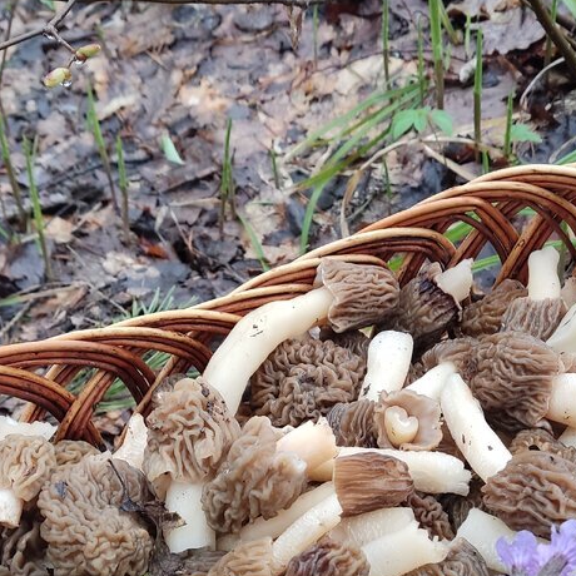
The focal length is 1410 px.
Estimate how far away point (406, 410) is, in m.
0.508
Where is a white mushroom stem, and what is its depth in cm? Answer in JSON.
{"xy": [500, 531], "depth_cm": 49.6}
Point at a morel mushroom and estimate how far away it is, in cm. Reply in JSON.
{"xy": [187, 453], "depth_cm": 49.7}
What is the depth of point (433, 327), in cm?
57.5
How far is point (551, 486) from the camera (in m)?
0.478
